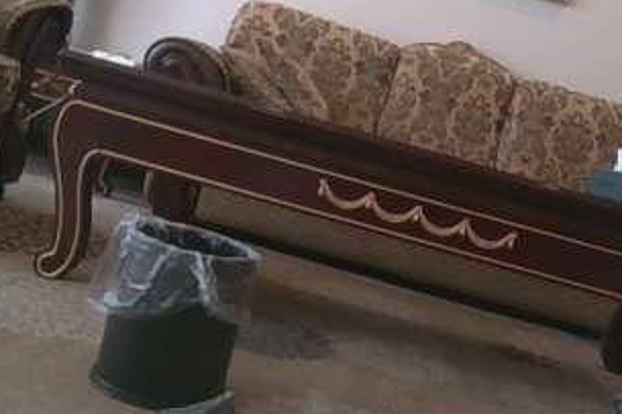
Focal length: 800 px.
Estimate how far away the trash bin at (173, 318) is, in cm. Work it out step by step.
Actual size ≈ 23.8 cm
Edge pixels: (90, 297), (236, 334)
Size in the image = √((236 − 90)² + (334 − 297)²) = 151 px
Depth = focal length × actual size ÷ size in the image = 800 × 23.8 ÷ 151 = 126.1 cm
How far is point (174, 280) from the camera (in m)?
1.22
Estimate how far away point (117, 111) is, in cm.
175.0
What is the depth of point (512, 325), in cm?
278.2
